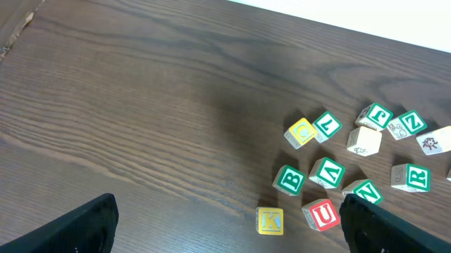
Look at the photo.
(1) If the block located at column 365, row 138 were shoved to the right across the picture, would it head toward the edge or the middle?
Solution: the edge
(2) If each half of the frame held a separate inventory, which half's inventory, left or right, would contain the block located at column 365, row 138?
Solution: right
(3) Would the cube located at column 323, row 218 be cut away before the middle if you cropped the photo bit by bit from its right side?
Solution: yes
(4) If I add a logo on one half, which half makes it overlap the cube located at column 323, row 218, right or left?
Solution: right
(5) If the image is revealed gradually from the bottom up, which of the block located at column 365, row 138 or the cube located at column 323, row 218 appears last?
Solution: the block
